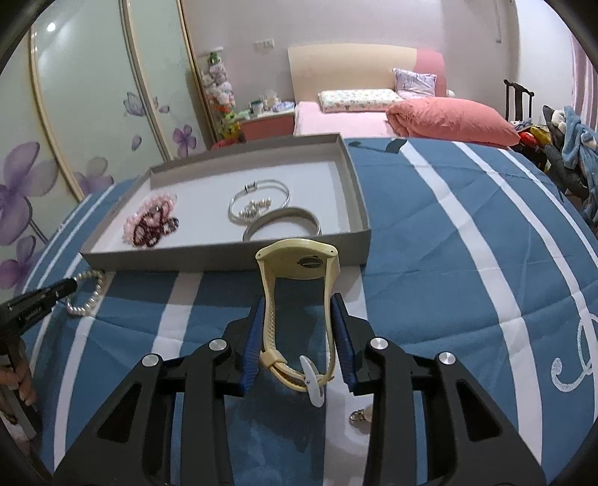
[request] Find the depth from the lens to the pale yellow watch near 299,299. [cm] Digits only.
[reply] 15.8
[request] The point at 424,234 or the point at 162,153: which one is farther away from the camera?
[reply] point at 162,153
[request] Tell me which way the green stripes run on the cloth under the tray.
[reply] The stripes on the cloth aren't green; they are white on blue, and run from the front toward the back.
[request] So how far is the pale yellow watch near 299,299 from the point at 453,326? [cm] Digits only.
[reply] 11.1
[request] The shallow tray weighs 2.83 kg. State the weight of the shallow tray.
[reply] The shallow tray weighs 2.83 kg.
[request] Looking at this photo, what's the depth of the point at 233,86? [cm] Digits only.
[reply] 173.6
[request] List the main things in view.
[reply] Watch, grippers, tray, hair ties, bracelets, beads, striped cloth, bed, pillows, wardrobe
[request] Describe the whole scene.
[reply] A black gripper holds a pale yellow watch above a blue and white striped cloth in a bedroom. Behind it is a shallow tray of hair ties and bracelets, and another gripper at the left holds a string of pearl-like beads. A bed with pink bedding and a wardrobe with purple flowers are in the background.
